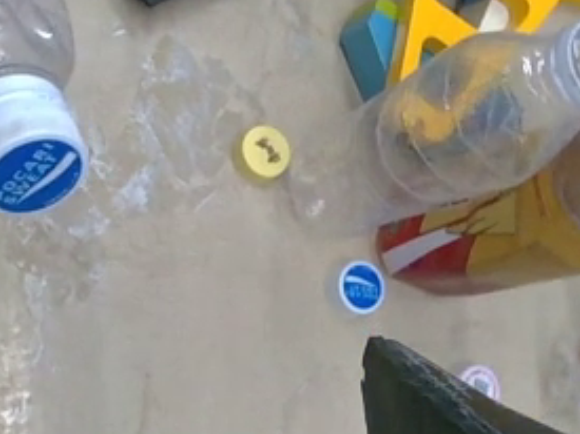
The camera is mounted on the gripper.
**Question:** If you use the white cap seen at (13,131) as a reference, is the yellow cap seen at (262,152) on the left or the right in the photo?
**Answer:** right

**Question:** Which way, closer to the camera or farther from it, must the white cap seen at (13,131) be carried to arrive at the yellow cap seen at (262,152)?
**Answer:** farther

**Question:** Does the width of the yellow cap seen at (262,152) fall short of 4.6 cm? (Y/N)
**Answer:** Y

